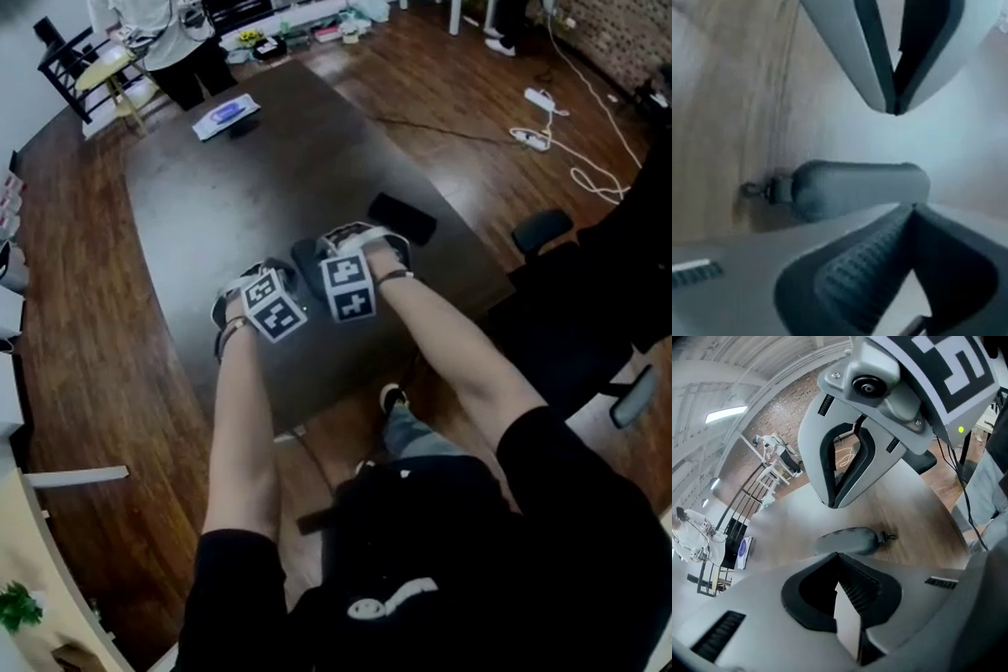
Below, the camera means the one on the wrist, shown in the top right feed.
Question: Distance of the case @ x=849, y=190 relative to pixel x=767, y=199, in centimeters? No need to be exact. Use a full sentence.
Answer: Going straight from pixel x=767, y=199 to the case @ x=849, y=190 covers 9 cm.

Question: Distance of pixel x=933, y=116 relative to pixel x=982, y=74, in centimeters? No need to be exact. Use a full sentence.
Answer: Going straight from pixel x=982, y=74 to pixel x=933, y=116 covers 27 cm.

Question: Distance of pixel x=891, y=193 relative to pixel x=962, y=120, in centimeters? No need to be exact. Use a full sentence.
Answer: Going straight from pixel x=962, y=120 to pixel x=891, y=193 covers 28 cm.

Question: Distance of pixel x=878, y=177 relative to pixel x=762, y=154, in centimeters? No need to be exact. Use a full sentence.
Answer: Going straight from pixel x=762, y=154 to pixel x=878, y=177 covers 13 cm.

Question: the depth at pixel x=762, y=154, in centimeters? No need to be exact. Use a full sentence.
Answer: From where the picture was taken, pixel x=762, y=154 is about 26 cm away.

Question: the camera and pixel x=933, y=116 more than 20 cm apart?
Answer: Yes

